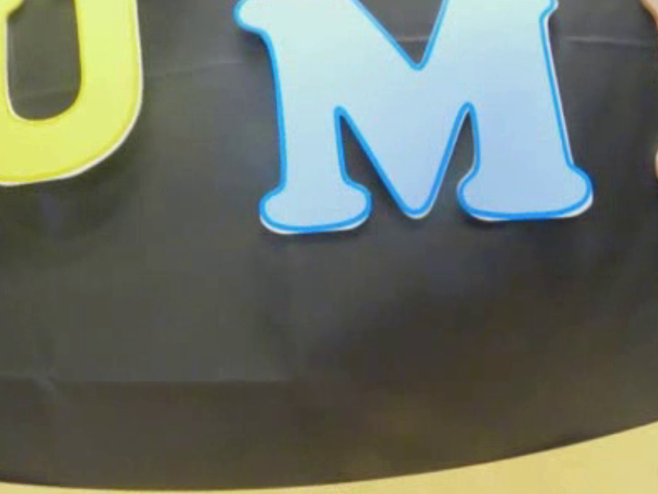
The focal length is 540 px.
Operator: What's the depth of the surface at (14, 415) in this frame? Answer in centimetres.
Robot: 65.0 centimetres.
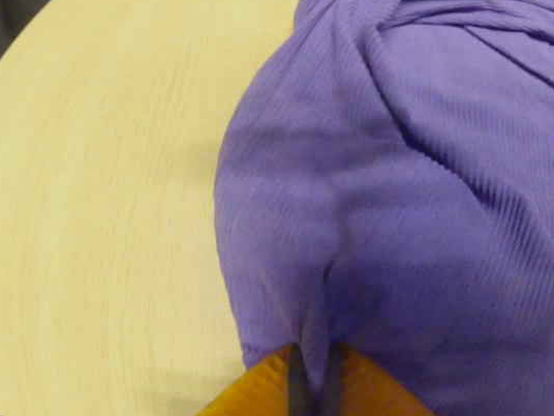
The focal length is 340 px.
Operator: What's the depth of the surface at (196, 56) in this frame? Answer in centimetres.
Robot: 21.1 centimetres.
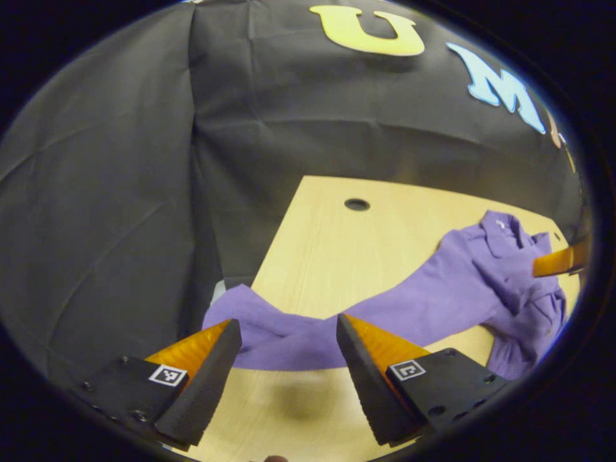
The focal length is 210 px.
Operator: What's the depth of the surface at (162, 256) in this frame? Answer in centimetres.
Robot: 57.3 centimetres.
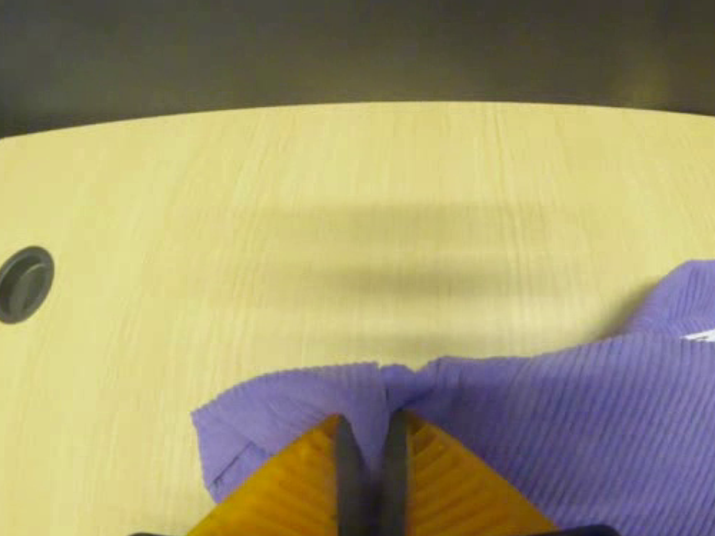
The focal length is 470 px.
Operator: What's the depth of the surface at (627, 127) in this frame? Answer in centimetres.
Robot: 24.2 centimetres.
